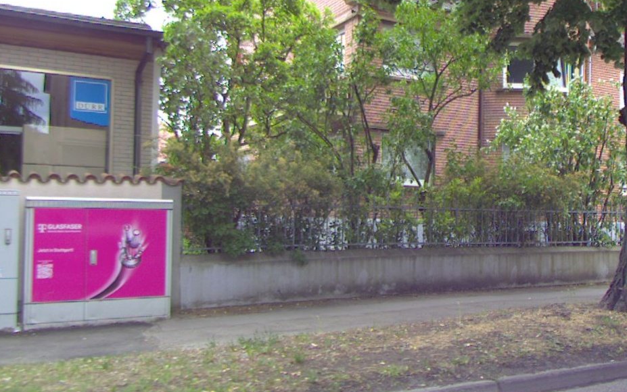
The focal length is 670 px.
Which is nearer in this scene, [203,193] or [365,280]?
[203,193]

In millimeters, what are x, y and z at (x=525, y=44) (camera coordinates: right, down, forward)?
(2946, -2022, 8970)

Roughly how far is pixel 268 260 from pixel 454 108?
10.6 metres

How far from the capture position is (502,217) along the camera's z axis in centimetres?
1303

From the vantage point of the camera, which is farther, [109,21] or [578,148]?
[578,148]

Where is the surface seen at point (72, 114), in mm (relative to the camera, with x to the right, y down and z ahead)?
(-3819, -1252, 11165)

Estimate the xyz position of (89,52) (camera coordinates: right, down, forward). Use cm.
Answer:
(-358, -224, 1126)

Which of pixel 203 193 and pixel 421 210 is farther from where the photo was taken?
pixel 421 210

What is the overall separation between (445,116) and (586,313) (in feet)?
39.1

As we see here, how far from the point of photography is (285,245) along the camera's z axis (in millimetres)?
10635

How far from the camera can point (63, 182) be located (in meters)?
9.05

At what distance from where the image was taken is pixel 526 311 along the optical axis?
790 centimetres

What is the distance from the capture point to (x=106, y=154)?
1136 centimetres

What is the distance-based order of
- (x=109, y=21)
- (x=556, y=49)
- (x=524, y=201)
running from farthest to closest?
1. (x=524, y=201)
2. (x=109, y=21)
3. (x=556, y=49)

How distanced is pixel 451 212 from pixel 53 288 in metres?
6.92

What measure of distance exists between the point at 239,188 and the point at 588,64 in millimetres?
15861

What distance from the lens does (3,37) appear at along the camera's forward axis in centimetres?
1081

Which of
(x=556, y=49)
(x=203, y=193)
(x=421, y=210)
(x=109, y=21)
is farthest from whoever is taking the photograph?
(x=421, y=210)

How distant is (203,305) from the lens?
31.8 ft

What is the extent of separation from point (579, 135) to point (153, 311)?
9570 millimetres

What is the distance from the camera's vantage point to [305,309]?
30.8 feet

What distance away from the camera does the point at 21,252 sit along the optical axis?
8.31 metres

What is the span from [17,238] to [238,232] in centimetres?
288
